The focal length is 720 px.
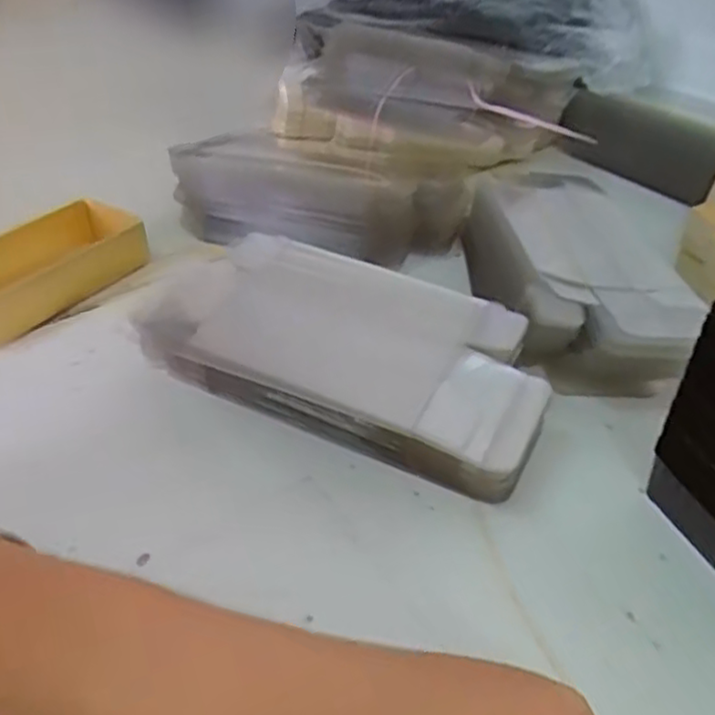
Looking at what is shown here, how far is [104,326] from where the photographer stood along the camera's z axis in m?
0.408

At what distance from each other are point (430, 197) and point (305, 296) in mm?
134

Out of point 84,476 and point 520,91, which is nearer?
point 84,476

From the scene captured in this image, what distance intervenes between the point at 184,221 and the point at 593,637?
1.208 ft

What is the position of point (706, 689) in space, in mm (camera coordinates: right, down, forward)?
(124, 118, 255)

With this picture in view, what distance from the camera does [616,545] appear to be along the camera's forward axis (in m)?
0.300

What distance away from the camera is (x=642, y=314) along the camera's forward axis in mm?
379

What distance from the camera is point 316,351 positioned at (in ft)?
1.100

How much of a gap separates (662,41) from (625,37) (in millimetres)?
81

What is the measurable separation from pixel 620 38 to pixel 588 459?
14.71 inches

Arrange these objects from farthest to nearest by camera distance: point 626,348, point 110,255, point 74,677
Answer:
point 110,255 > point 626,348 > point 74,677

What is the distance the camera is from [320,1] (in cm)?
70.5

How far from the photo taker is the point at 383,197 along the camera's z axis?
0.448m

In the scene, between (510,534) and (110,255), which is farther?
(110,255)

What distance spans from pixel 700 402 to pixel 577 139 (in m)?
0.285

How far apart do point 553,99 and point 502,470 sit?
1.120 ft

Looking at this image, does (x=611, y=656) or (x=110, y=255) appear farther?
(x=110, y=255)

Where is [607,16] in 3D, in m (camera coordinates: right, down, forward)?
(0.198, -0.270, 0.570)

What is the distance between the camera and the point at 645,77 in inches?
22.93

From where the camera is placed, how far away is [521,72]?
49.0 centimetres

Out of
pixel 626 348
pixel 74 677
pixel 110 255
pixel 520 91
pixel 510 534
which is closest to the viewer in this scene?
pixel 74 677

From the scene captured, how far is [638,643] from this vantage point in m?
0.268

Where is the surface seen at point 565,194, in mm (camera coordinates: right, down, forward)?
(137, -107, 471)
